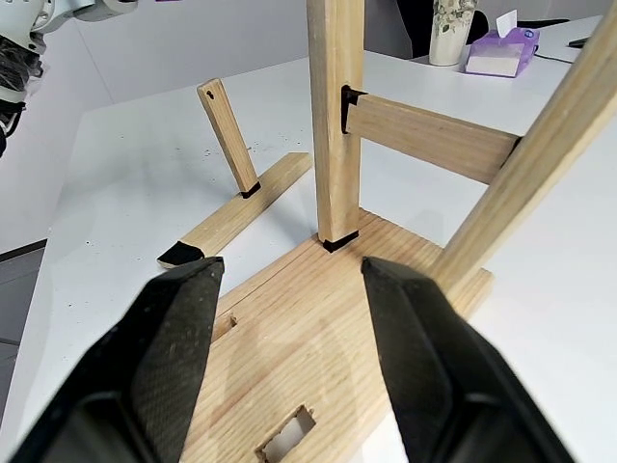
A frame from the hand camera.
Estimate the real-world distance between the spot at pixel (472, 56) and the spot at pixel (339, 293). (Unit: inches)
around 24.2 in
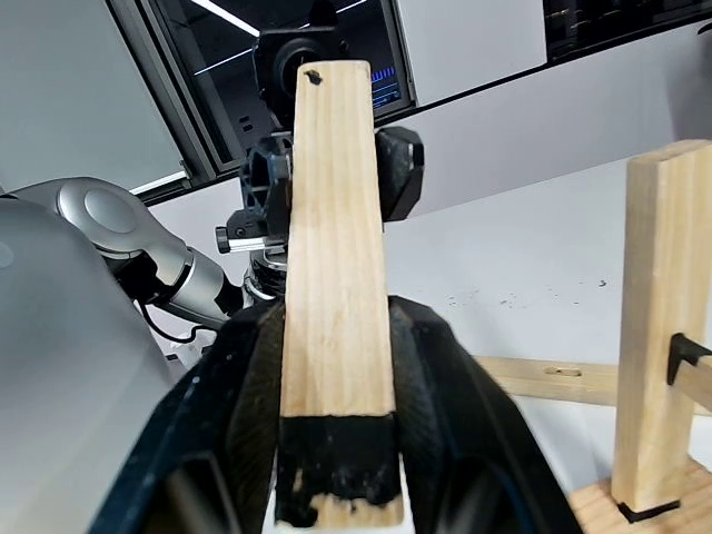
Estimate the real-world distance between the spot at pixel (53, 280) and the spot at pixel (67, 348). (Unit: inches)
around 2.1 in
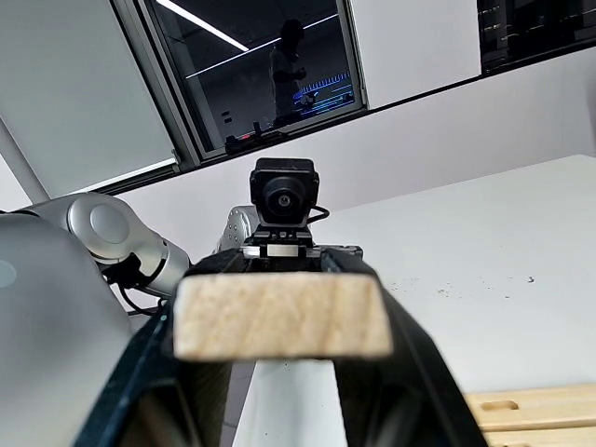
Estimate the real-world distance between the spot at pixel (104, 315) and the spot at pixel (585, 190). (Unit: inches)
around 31.2 in
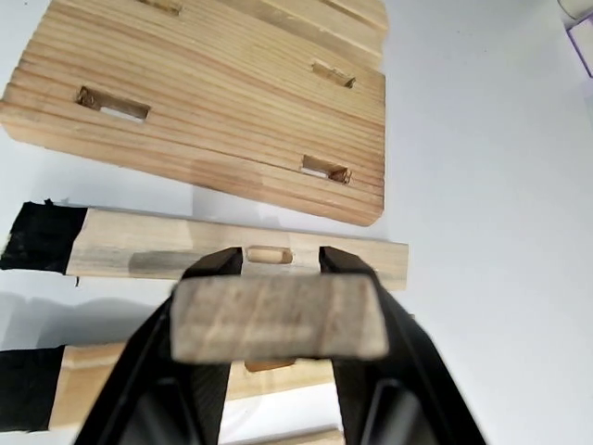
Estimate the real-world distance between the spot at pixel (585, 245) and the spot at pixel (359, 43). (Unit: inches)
around 13.6 in
